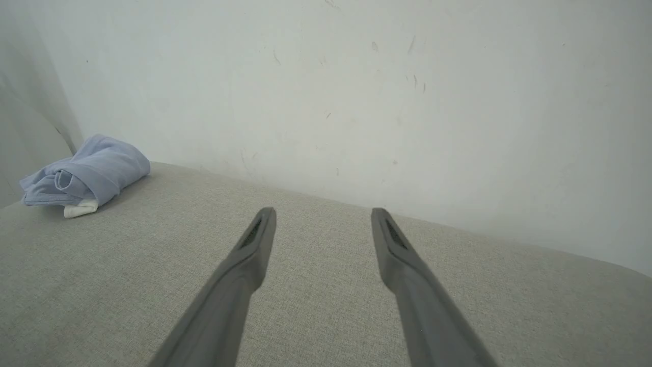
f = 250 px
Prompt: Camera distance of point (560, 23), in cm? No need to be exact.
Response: 34 centimeters.

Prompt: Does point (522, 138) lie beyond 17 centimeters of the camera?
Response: Yes.

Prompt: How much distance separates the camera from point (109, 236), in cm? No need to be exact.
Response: 33 centimeters.

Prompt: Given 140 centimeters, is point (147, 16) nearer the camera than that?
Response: Yes.

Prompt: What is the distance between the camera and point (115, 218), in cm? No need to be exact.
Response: 37 centimeters.

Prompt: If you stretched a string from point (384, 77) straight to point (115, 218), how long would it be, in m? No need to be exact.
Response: 0.50 meters.

